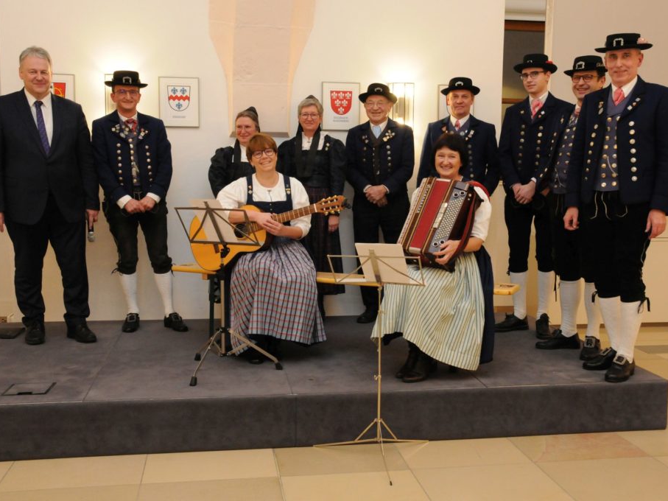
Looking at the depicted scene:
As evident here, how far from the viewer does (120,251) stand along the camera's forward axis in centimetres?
470

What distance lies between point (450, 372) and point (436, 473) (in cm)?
76

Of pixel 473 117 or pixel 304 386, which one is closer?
pixel 304 386

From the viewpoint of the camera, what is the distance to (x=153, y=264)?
4.77m

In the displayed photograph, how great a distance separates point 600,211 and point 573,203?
188mm

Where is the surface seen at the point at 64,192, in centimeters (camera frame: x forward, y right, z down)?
(423, -158, -34)

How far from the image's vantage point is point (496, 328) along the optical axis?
4.70m

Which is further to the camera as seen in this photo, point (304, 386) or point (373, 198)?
point (373, 198)

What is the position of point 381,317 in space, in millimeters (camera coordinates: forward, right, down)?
(3305, 217, 307)

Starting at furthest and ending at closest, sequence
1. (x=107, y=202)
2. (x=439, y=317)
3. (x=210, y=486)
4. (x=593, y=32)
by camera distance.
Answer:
(x=593, y=32) → (x=107, y=202) → (x=439, y=317) → (x=210, y=486)

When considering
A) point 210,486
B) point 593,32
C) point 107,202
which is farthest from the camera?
point 593,32

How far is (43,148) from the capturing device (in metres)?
4.18

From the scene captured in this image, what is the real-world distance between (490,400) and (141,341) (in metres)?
2.15

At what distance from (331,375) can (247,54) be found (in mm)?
2457

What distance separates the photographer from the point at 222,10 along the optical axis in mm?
4928

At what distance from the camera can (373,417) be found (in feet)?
11.1

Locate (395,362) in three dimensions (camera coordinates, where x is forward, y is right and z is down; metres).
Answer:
(3.92, 0.34, 0.61)

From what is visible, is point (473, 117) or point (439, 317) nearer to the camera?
point (439, 317)

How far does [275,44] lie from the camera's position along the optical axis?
497 centimetres

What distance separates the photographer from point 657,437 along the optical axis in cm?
352

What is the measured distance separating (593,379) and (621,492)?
0.83m

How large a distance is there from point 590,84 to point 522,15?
2791mm

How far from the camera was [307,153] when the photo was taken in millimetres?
4840
